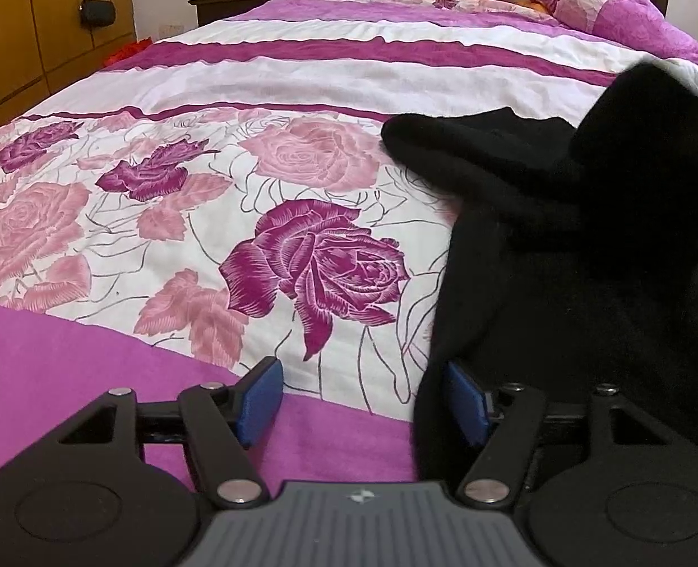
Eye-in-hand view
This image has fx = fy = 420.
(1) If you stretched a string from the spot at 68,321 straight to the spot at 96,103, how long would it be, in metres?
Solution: 0.402 metres.
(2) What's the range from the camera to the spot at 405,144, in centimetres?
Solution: 28.2 centimetres.
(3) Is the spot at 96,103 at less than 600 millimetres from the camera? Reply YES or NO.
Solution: YES.
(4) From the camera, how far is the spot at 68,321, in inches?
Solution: 7.1 inches.
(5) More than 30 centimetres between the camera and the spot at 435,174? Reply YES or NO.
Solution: NO.
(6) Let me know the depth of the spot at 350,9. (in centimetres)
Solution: 101.8 centimetres.
